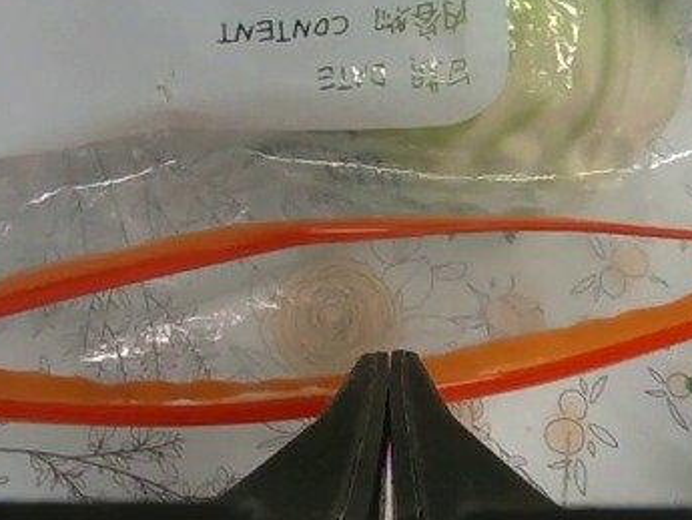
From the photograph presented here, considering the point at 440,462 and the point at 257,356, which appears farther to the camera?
the point at 257,356

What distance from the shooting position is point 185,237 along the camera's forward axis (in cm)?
23.6

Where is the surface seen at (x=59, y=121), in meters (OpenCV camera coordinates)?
(-0.051, -0.025, 0.143)

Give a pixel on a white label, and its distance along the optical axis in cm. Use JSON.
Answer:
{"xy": [257, 5], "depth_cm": 14.5}

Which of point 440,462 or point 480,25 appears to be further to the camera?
point 480,25

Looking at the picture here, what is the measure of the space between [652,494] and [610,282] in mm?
68

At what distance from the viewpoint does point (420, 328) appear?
0.241m

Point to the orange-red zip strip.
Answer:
(556, 225)

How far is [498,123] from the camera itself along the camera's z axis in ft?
0.529

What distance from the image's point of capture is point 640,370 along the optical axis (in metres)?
0.245

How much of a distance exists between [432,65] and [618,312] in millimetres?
135

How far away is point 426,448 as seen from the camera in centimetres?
9.4

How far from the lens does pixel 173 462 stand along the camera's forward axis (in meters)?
0.228

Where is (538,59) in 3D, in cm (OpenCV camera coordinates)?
(3.9, -4.1, 15.8)

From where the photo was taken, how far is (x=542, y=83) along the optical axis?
0.160 meters

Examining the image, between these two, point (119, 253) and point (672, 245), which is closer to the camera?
point (119, 253)

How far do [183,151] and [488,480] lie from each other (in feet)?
0.592

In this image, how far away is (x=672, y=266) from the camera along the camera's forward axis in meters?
0.252

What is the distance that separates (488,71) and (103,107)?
7.0 centimetres
